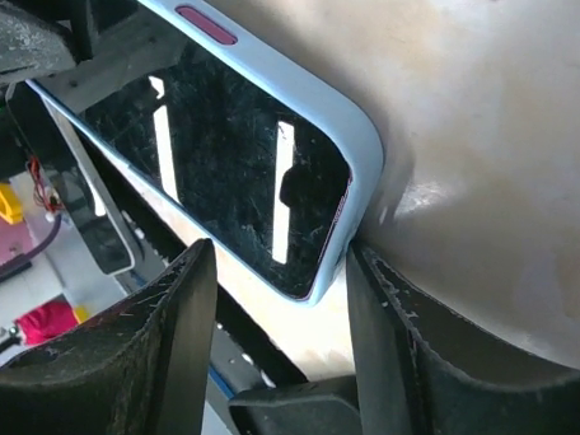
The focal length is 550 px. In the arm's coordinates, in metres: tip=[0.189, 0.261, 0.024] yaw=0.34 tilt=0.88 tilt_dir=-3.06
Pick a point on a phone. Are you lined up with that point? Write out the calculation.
Phone: pixel (235, 132)
Where the gripper would land if it went straight down: (285, 245)
Offset right in the image ≈ -0.019 m
Offset up in the image ≈ 0.028 m
Image right, in the arm's axes = (cos(yaw), sin(yaw)) = (cos(0.34), sin(0.34)) = (0.943, 0.333)
Image up, in the arm's axes = (-sin(yaw), cos(yaw)) = (-0.333, 0.943)
Move = offset right * image right + offset up * image up = -0.019 * (0.943, 0.333) + 0.028 * (-0.333, 0.943) = (-0.027, 0.020) m
Target = tip + move = (0.189, 0.261) + (-0.027, 0.020) = (0.162, 0.281) m
Length of the move = sqrt((-0.027)^2 + 0.020^2) = 0.034 m
Lined up (within 0.02 m)? 0.034 >= 0.02, so no
